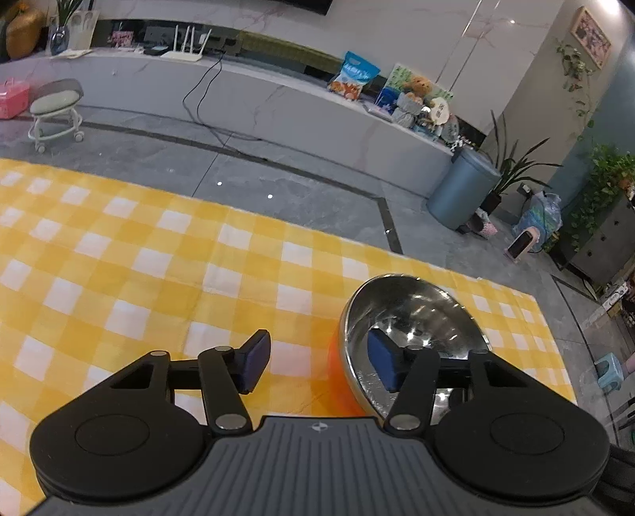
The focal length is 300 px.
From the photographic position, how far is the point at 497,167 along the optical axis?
5.153ft

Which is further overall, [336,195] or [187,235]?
[336,195]

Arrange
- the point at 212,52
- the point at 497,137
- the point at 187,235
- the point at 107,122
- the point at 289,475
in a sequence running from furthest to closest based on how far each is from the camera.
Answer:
1. the point at 497,137
2. the point at 212,52
3. the point at 107,122
4. the point at 187,235
5. the point at 289,475

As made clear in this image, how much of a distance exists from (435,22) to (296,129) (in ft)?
3.132

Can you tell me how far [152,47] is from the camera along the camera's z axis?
1026 millimetres

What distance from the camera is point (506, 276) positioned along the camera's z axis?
1348 mm

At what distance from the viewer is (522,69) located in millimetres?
1134

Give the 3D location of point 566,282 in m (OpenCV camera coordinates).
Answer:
(2.074, 0.151, 1.817)

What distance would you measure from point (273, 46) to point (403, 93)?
0.704 m

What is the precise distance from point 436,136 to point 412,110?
20.3 centimetres

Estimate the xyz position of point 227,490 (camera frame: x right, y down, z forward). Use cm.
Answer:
(-1.6, 4.1, 4.1)

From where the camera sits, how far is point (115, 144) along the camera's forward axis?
0.916 meters

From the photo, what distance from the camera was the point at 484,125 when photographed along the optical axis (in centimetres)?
144.5

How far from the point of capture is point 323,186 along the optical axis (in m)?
1.218

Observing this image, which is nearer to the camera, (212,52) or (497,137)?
(212,52)

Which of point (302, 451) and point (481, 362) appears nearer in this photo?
point (302, 451)

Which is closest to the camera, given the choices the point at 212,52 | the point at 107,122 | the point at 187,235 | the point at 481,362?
the point at 481,362

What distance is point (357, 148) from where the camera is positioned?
1.357m

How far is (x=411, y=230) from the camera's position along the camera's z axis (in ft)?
4.080

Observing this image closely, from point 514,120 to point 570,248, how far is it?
1.240 m

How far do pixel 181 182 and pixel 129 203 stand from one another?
0.757 metres

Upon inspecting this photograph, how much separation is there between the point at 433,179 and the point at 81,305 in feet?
5.233

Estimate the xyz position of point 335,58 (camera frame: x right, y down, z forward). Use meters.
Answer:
(0.089, -1.039, 1.240)
